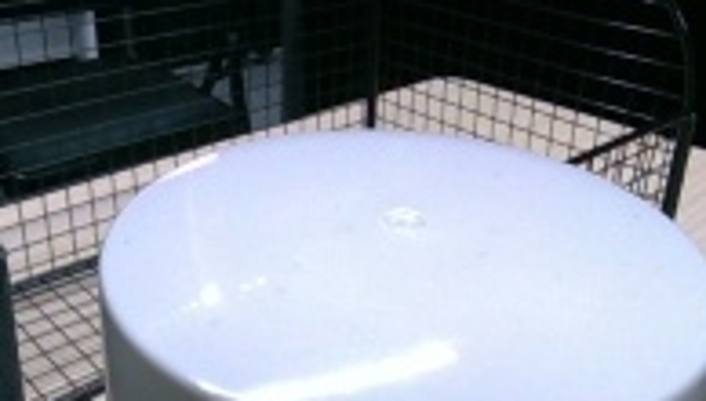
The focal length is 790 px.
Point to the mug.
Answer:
(405, 355)

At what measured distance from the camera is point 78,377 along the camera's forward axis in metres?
0.329

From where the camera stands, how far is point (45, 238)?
0.428m

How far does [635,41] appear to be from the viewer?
1252 millimetres

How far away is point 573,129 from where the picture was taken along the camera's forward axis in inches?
24.98
